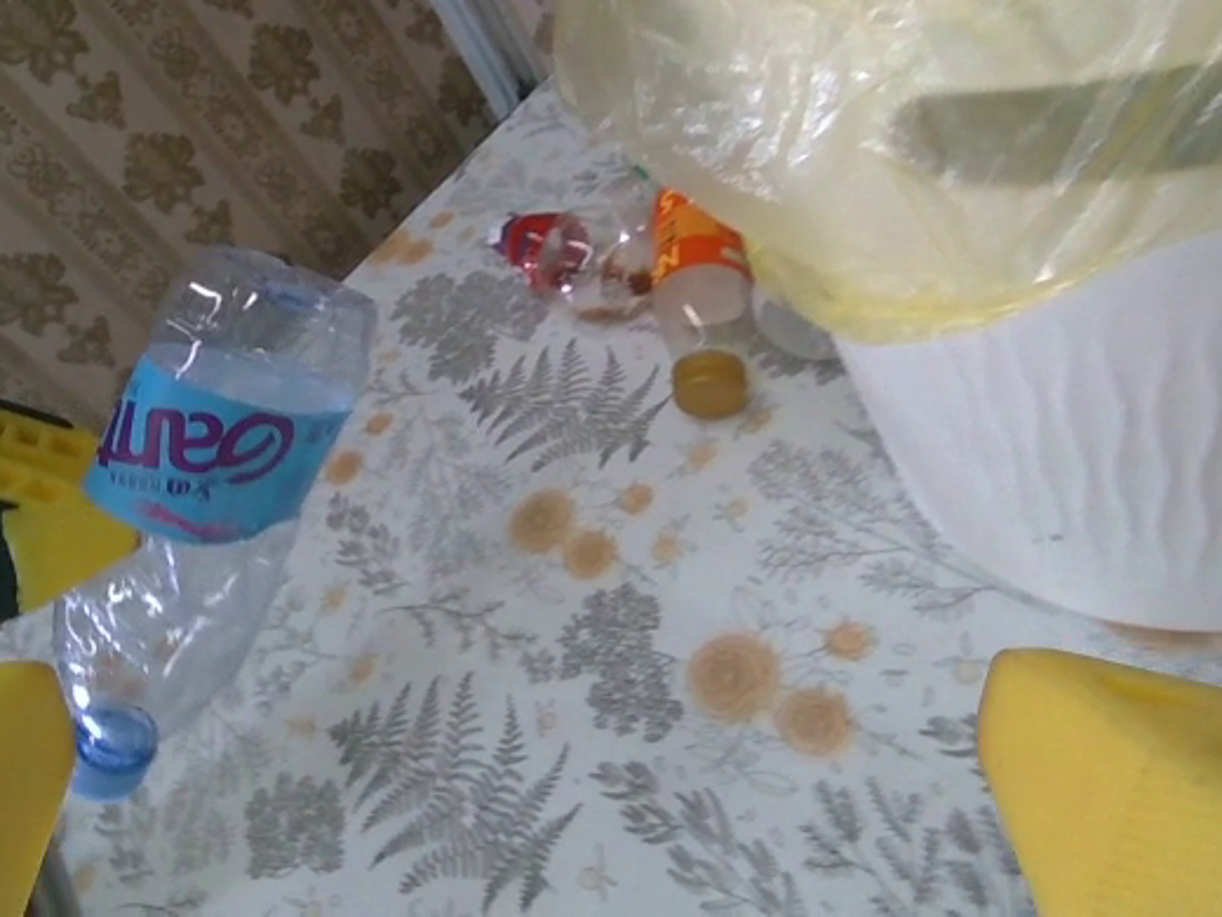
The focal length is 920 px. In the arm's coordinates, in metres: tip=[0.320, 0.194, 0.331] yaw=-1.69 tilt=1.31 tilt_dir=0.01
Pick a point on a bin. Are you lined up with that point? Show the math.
Bin: pixel (1072, 424)
Where the gripper would land if it went straight down: below the image
Error right in the image ≈ 0.100 m
Error up in the image ≈ 0.135 m
Image right, in the arm's axes = (cos(yaw), sin(yaw)) = (cos(-1.69), sin(-1.69)) = (-0.119, -0.993)
Image up, in the arm's axes = (-sin(yaw), cos(yaw)) = (0.993, -0.119)
Move = error right × image right + error up × image up = 0.100 × (-0.119, -0.993) + 0.135 × (0.993, -0.119) = (0.122, -0.115) m
Goal = tip + move = (0.320, 0.194) + (0.122, -0.115) = (0.442, 0.079) m
Length of the move = √(0.122² + (-0.115)²) = 0.168 m
Lined up (within 0.02 m)? 0.168 ≥ 0.02, so no
